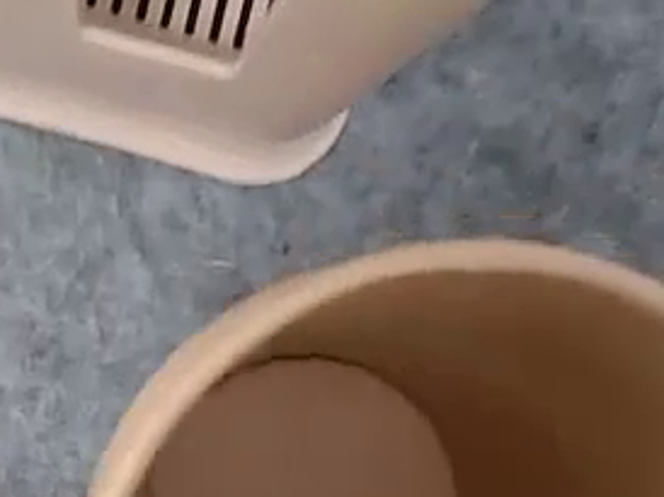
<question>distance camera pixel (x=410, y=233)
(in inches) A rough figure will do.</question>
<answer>9 inches</answer>
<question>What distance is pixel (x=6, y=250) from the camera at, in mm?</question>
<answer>199 millimetres</answer>
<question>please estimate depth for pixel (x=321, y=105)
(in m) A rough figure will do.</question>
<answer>0.16 metres</answer>
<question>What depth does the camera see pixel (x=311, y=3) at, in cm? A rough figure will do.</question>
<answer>12 centimetres</answer>
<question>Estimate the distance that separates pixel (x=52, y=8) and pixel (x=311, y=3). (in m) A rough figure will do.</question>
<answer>0.04 metres</answer>
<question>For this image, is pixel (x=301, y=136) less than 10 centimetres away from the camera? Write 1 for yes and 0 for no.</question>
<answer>0</answer>
